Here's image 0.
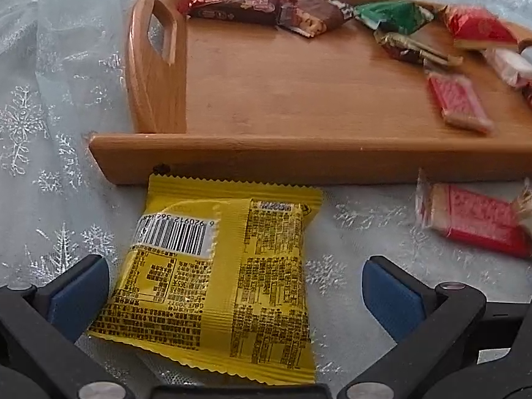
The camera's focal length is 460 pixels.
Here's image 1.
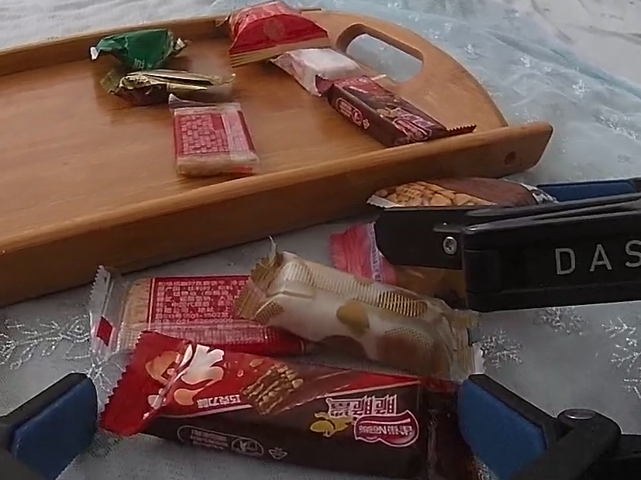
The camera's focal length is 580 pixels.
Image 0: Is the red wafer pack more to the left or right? Right
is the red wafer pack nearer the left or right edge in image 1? Left
